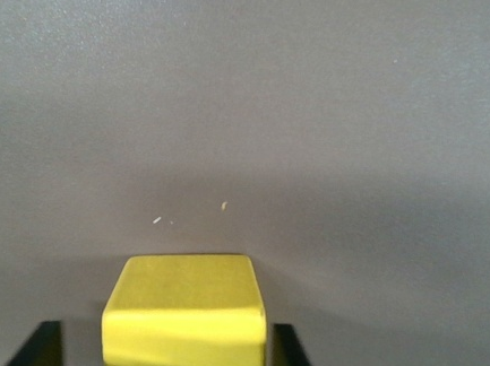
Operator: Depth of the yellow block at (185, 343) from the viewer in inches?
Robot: I'd say 4.9 inches.
